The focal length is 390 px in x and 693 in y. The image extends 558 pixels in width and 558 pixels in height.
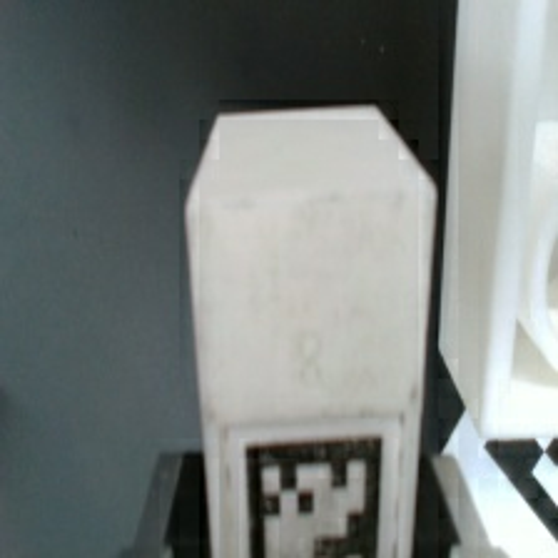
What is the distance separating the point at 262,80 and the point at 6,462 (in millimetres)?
118

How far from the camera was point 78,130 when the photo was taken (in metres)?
0.118

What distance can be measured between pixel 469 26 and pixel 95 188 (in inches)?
4.31

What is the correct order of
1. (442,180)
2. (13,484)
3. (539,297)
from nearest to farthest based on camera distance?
(539,297) → (442,180) → (13,484)

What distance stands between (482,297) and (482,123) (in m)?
0.024

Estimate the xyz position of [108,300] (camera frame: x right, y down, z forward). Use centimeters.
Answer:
(-5.7, 0.5, 12.8)

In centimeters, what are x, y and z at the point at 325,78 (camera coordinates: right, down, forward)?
(1.2, -3.2, 11.5)

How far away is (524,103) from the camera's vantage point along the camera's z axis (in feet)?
0.278

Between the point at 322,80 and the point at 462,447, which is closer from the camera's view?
the point at 322,80

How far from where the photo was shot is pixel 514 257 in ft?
0.303

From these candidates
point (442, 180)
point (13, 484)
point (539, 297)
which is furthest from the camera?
point (13, 484)

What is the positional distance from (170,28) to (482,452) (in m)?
0.127

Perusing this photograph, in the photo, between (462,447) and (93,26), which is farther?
(462,447)

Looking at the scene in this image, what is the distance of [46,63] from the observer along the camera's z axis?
0.376 ft

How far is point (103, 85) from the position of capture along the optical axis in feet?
0.379

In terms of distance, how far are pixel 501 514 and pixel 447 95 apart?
8.7cm

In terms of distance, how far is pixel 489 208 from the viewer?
0.312ft

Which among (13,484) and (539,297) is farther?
(13,484)

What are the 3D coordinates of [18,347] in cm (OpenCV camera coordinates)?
(-8.8, 1.4, 13.1)

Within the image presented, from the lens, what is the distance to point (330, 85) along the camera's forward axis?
0.378ft

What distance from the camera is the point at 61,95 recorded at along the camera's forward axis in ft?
0.381

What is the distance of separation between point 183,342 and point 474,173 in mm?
92

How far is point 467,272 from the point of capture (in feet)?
0.354
